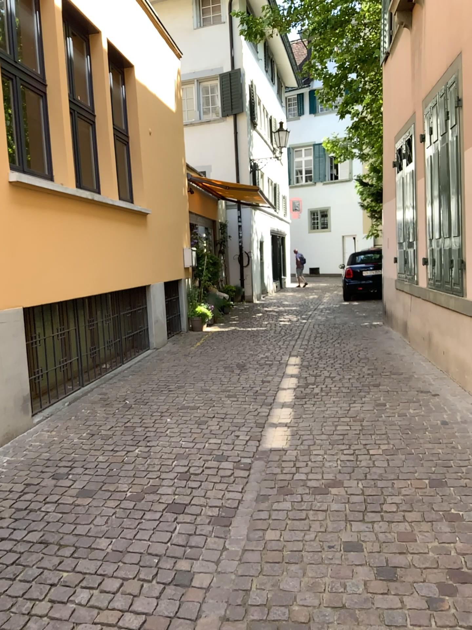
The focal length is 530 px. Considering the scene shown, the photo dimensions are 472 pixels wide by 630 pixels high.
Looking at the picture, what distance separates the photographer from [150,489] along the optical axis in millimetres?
3219

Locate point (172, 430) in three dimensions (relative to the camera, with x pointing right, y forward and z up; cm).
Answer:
(-52, 423, -94)

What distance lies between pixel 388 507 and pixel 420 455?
2.48ft

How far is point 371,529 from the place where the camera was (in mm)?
2646

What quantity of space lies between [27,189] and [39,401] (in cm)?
189

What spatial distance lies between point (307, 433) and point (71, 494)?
1.80 metres

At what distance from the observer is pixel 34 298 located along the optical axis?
4.49 meters

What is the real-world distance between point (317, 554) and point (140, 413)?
2511mm

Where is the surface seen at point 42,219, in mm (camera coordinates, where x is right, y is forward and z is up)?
(-1686, 4555, 812)

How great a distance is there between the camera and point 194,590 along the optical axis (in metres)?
2.26

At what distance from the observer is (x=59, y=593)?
2.27 metres

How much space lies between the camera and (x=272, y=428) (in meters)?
4.24

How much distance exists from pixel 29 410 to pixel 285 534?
2.65 m

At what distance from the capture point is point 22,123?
4305 mm

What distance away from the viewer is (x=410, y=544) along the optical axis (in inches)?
98.3

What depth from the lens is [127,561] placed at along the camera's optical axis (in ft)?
8.16

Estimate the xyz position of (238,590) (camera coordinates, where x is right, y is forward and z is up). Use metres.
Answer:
(0.01, 2.25, -1.18)
